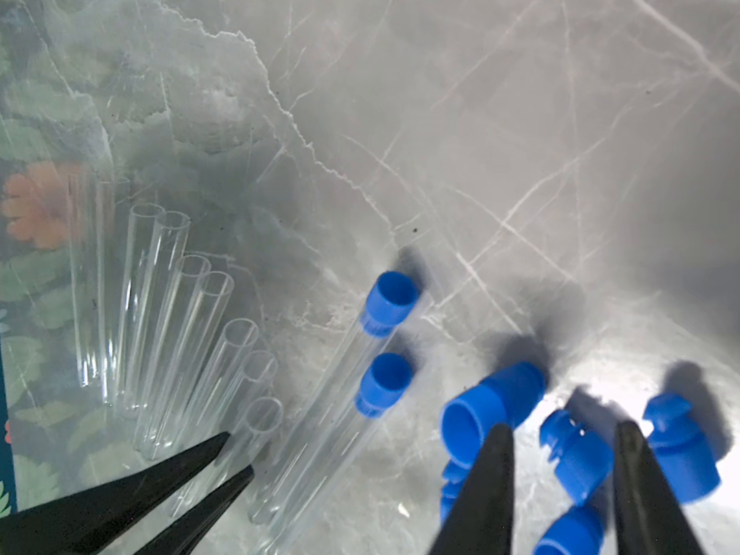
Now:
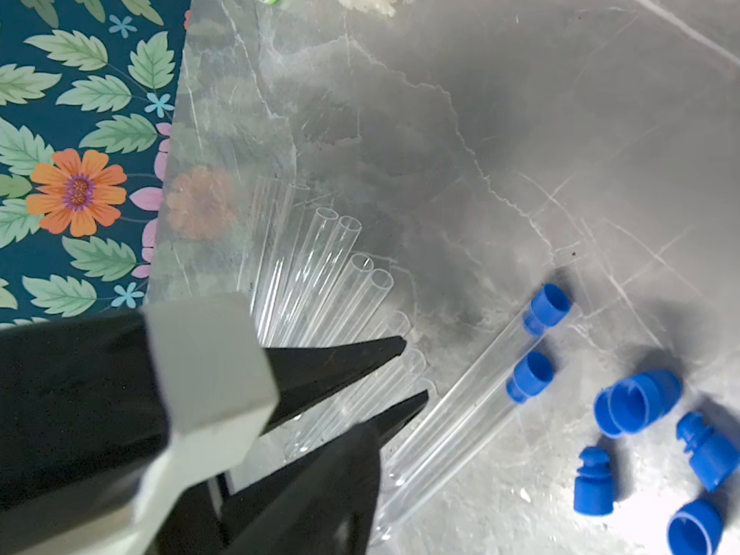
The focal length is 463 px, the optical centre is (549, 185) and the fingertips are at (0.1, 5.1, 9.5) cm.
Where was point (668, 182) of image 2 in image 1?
[507, 127]
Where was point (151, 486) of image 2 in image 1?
out of view
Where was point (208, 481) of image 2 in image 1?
out of view
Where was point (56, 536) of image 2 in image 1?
out of view
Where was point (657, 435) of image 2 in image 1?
[521, 442]
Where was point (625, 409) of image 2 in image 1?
[462, 428]
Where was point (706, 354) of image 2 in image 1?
[569, 337]
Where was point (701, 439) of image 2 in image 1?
[566, 445]
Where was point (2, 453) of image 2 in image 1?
out of view
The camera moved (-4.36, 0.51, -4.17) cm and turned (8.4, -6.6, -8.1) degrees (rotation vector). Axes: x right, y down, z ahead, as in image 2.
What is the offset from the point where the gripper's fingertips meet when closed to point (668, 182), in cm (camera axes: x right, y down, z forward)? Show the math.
Same point in image 1: (507, 127)
Lens distortion: small
Corrected for the turn = (507, 127) rotated by (-8.4, 6.6, 8.1) degrees = (564, 194)
Disparity in x = 564 - 668 = -104 px
Pixels from centre = 564 - 549 = 15 px
Depth = (focal length * move right - pixels from centre * move ahead) / disparity = (463 * (-4.36) - 15 * (-4.17)) / (-104) = (-2018.68 - (-62.55)) / (-104) = -1956.13 / (-104) = 18.8 cm
Right of the camera = (x - centre x) * depth / focal length = (668 - 549) * 18.8 / 463 = 4.8 cm
Down from the camera = (y - centre y) * depth / focal length = (182 - 185) * 18.8 / 463 = -0.1 cm
Offset = (right, down, depth) - fingertips = (4.8, -0.1, 18.8) - (0.1, 5.1, 9.5) = (4.7, -5.2, 9.3) cm
If I closed now, would that point be between the fingertips? no
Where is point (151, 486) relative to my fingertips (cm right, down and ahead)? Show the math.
Same point in image 1: out of view, so can't triangulate
Depth: about 9.1 cm
Right of the camera: about -7.8 cm
Down from the camera: about 5.5 cm
Offset = (right, down, depth) - fingertips = (-7.8, 5.5, 9.1) - (0.1, 5.1, 9.5) = (-7.9, 0.4, -0.4) cm
If I closed now, would that point be between the fingertips? no
